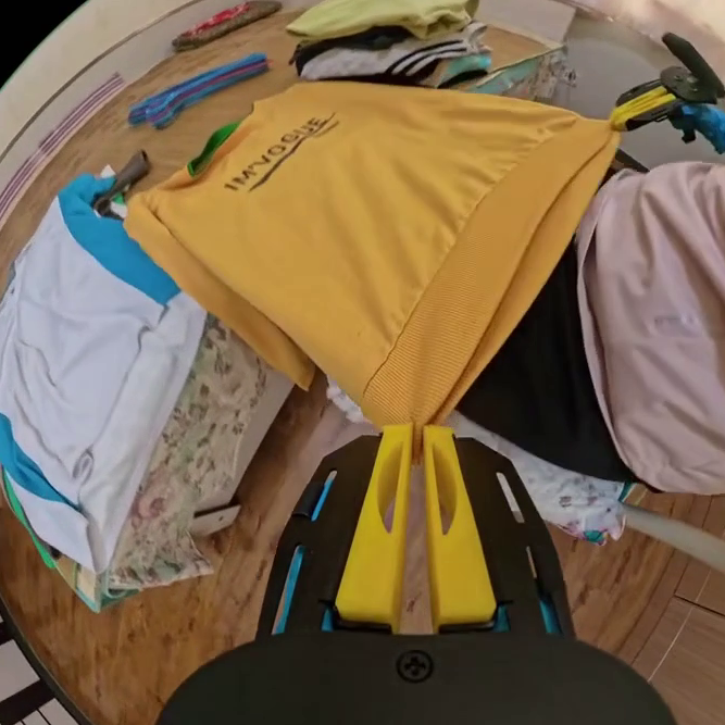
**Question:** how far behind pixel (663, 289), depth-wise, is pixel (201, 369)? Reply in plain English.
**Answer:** Pixel (201, 369) sits deeper in the scene than pixel (663, 289), by 25.1 cm.

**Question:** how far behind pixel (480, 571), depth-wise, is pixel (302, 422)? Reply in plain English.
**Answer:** Pixel (302, 422) sits deeper in the scene than pixel (480, 571), by 78.1 cm.

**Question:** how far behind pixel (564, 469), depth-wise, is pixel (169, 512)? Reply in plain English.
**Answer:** Pixel (169, 512) sits deeper in the scene than pixel (564, 469), by 14.9 cm.

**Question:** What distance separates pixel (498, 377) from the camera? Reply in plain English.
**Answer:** The depth of pixel (498, 377) is 25.2 cm.

